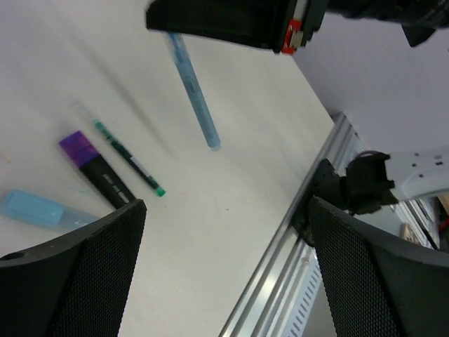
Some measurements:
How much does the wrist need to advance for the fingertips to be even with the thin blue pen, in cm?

10.2

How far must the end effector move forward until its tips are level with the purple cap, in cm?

11.7

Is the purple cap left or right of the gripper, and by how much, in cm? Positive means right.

-15.5

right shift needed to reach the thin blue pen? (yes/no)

no

